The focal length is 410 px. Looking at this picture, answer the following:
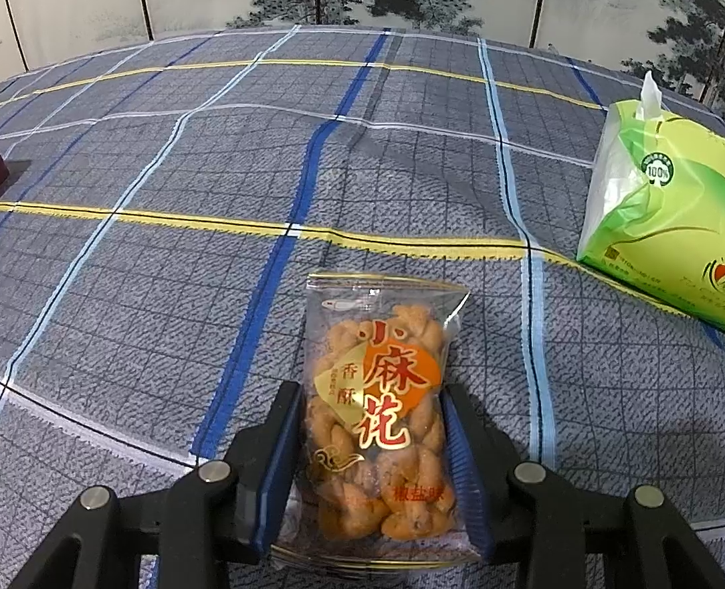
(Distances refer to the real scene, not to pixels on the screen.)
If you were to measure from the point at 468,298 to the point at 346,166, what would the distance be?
98mm

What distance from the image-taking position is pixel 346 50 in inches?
13.23

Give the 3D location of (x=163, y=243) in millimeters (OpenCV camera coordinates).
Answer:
(-92, -23, 173)

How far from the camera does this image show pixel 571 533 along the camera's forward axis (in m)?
0.06

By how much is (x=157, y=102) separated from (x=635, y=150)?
327 millimetres

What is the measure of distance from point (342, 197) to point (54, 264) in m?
0.15

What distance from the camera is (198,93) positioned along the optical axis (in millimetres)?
281

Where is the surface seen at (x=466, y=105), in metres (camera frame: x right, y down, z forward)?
(0.073, -0.133, 0.261)

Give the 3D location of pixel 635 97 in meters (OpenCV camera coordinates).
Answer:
(0.279, -0.200, 0.316)

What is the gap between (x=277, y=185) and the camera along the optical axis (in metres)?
0.20

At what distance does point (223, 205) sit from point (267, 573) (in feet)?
0.53

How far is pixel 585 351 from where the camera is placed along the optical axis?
5.32 inches

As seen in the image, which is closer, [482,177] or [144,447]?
[144,447]

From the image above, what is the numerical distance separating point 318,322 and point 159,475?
7.3cm

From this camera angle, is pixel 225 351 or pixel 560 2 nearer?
pixel 225 351

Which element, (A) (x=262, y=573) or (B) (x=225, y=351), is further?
(B) (x=225, y=351)

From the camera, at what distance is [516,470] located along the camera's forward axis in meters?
0.07

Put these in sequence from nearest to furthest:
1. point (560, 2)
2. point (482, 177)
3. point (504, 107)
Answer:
point (482, 177) < point (504, 107) < point (560, 2)

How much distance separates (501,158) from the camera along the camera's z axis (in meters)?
0.22

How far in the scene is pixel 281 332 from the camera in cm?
14.3

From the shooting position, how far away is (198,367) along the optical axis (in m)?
0.13

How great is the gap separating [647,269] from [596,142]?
14.9 cm

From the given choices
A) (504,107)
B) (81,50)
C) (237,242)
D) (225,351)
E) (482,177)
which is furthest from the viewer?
(81,50)
